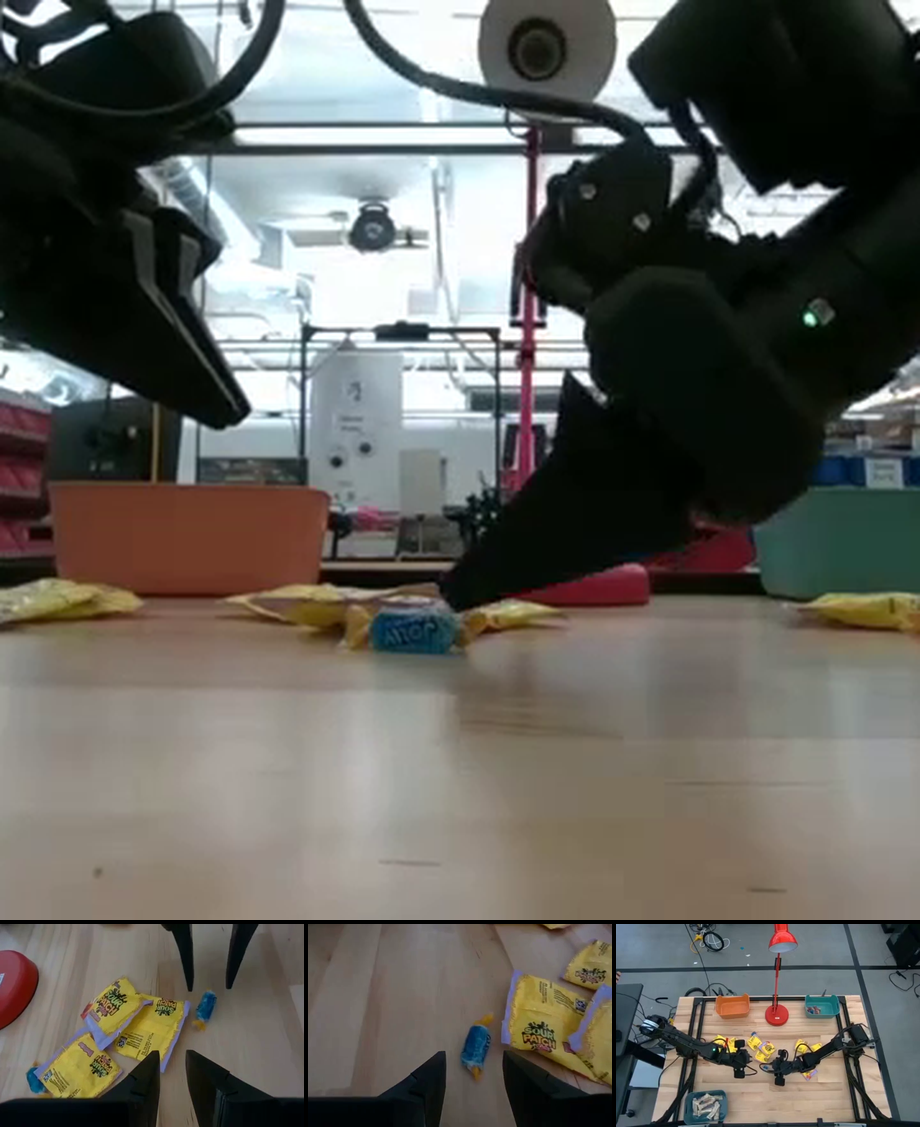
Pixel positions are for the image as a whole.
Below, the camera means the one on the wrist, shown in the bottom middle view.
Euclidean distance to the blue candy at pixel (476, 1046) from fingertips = 0.5 inches
